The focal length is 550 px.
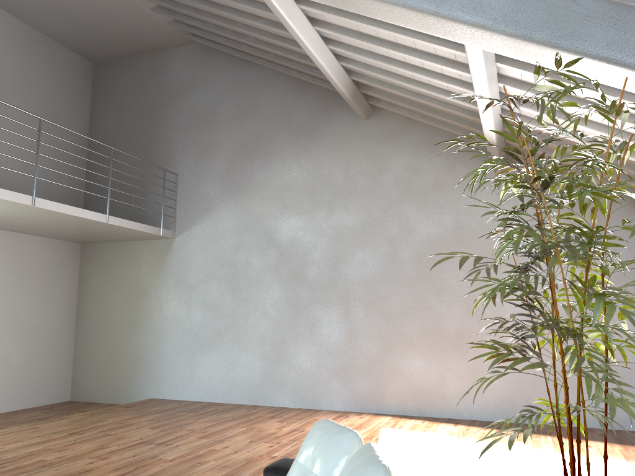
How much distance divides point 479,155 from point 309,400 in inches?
223

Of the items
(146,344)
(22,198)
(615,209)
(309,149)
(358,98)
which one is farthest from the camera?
(146,344)

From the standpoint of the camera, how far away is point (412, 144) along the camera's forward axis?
25.1 ft

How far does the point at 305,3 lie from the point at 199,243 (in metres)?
4.46

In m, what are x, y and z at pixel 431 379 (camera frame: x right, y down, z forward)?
(1.48, 1.84, 7.13)

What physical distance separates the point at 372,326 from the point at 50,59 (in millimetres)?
6768

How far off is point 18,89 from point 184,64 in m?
2.57

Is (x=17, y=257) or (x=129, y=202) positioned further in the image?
(x=129, y=202)

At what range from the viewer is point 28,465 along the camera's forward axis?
184 inches

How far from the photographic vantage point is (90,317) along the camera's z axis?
362 inches

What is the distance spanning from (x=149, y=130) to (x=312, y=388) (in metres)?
5.07

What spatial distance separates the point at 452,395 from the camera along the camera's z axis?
7.01 m

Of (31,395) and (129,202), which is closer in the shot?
(31,395)

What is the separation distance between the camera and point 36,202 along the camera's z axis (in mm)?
6315

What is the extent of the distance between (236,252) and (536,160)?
6.36 m

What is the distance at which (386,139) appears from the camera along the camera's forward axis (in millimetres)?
7798

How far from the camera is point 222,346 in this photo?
8.26 m

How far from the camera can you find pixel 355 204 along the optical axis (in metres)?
7.83

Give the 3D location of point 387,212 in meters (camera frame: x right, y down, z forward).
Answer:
(0.98, -0.35, 7.64)

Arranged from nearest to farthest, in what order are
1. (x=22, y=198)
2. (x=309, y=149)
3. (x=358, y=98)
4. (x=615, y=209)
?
(x=22, y=198)
(x=615, y=209)
(x=358, y=98)
(x=309, y=149)

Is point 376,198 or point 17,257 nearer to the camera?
point 376,198

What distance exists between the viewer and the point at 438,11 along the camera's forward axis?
304cm

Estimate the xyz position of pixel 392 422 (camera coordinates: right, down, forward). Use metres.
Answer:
(0.91, 2.25, 6.70)
